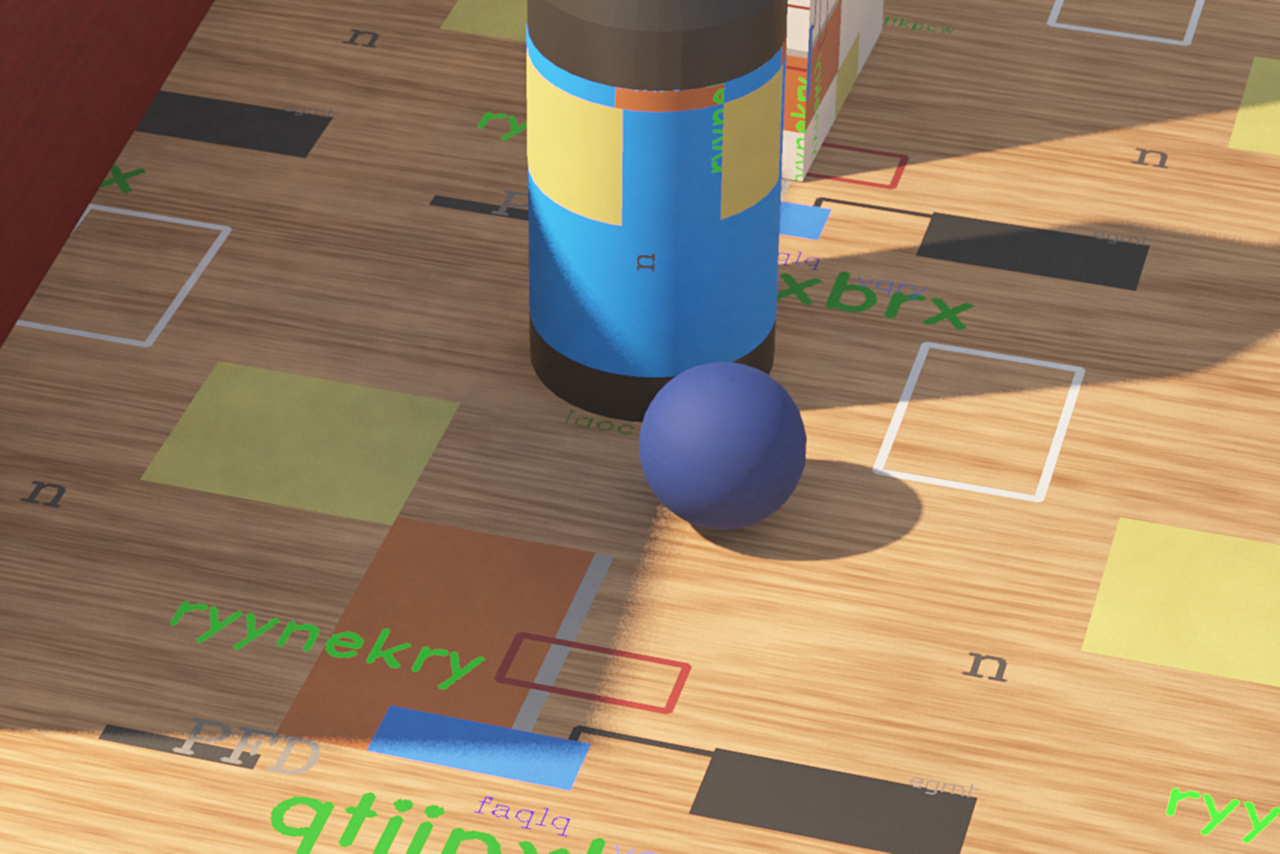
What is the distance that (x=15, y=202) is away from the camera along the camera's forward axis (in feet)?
3.28

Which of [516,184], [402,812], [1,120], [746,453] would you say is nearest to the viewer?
[402,812]

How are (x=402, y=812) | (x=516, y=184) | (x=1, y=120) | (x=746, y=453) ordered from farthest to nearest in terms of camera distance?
(x=516, y=184), (x=1, y=120), (x=746, y=453), (x=402, y=812)

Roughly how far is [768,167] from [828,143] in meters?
0.15

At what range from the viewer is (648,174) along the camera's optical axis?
0.93 metres

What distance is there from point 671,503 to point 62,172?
0.735 feet

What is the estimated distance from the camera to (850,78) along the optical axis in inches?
43.93

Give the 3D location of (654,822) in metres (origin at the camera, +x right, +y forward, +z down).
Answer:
(0.003, 0.848, 0.092)

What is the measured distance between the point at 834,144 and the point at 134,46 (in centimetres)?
21.1

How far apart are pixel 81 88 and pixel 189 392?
11.0 centimetres

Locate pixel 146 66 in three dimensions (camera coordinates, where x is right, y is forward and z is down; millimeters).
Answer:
(-149, 1100, -108)

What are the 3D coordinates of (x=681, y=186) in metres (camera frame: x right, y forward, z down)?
(0.011, 0.934, -0.061)

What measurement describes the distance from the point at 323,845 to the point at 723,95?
0.719 feet

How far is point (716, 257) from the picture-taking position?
0.95m

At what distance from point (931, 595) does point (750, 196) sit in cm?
11.5

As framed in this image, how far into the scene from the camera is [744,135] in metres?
0.94

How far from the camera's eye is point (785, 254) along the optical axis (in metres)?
1.04

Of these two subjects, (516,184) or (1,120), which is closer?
(1,120)

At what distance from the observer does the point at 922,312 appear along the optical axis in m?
1.02

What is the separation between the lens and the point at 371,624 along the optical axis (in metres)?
0.91

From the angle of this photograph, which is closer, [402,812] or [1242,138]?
[402,812]

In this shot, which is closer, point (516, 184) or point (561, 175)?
point (561, 175)

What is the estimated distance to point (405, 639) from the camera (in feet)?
2.96
